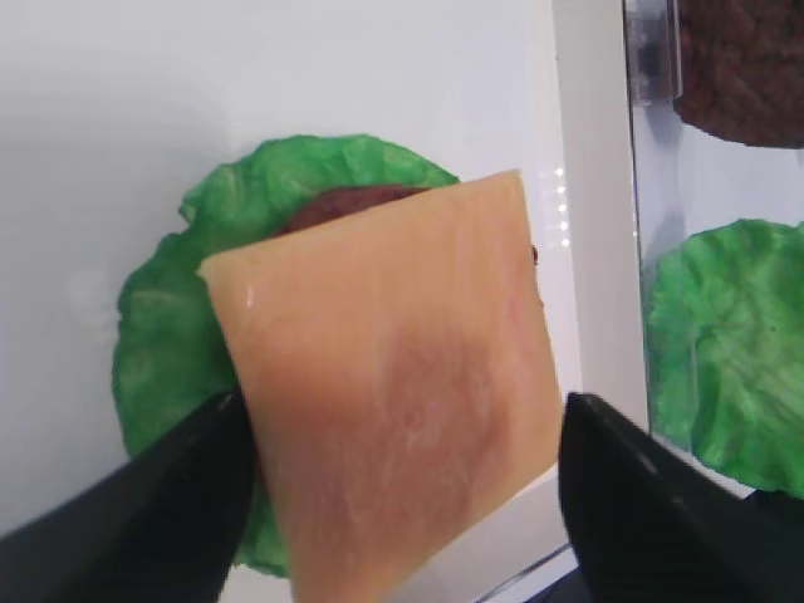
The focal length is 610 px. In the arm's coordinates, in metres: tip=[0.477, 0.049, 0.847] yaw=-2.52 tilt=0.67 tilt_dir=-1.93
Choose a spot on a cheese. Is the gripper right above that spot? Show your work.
Cheese: at (391, 416)
Going straight down, the gripper lands at: (368, 401)
Error right in the picture ≈ 0.006 m
Error up in the picture ≈ -0.004 m
Picture right, in the arm's axes = (cos(yaw), sin(yaw)) = (cos(-2.52), sin(-2.52)) = (-0.813, -0.582)
Picture up, in the arm's axes = (-sin(yaw), cos(yaw)) = (0.582, -0.813)
Move = error right × picture right + error up × picture up = 0.006 × (-0.813, -0.582) + (-0.004) × (0.582, -0.813) = (-0.007, 0.000) m
New position = tip + move = (0.477, 0.049) + (-0.007, 0.000) = (0.470, 0.049) m
Length of the move = √((-0.007)² + 0.000²) = 0.007 m
Lined up (within 0.02 m)? 0.007 < 0.02, so yes
